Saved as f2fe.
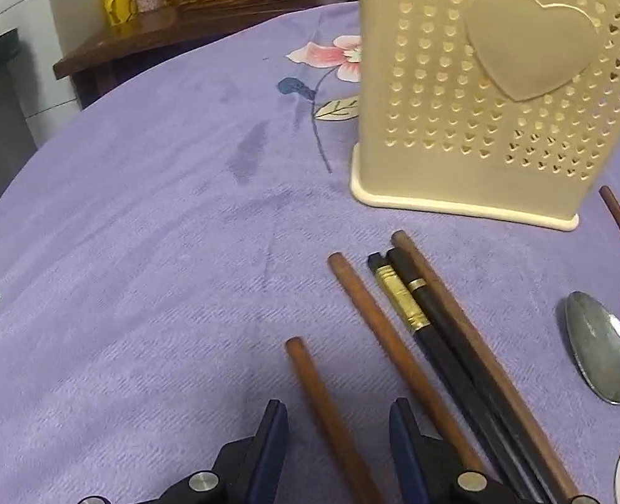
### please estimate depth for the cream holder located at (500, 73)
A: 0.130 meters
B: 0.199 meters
A

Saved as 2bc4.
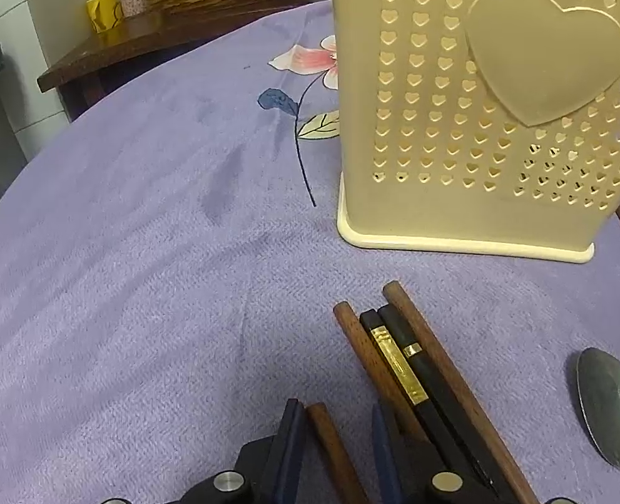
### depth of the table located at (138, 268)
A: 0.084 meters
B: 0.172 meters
B

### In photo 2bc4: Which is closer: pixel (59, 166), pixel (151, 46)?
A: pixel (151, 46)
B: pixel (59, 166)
B

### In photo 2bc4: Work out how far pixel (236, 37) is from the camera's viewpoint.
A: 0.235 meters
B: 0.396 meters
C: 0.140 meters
B

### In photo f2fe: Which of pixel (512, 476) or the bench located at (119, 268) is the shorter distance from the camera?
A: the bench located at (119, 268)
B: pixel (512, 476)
B

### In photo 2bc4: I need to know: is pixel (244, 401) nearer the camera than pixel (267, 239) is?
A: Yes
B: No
A

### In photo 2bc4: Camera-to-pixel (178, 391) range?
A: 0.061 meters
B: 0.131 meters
B

